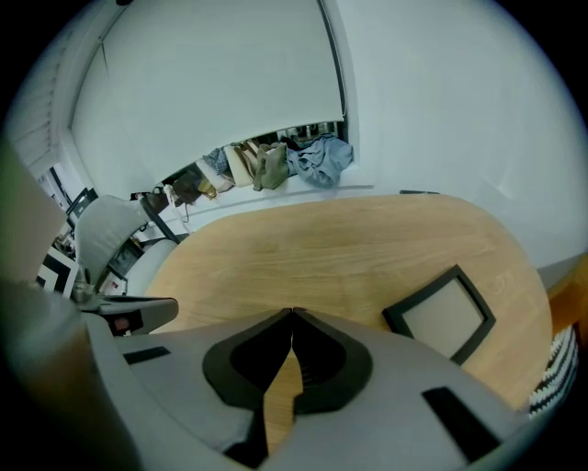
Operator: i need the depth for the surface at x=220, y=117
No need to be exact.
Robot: 0.64 meters
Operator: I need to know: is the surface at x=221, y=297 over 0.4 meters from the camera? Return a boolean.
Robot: false
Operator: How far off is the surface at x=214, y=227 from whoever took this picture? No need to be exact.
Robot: 0.38 meters
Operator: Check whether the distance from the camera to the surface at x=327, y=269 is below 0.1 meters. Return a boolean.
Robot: false
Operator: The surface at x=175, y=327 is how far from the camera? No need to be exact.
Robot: 0.18 meters
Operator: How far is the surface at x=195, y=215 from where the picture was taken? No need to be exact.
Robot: 0.98 meters
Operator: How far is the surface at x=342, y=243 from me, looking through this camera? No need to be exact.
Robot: 0.24 meters
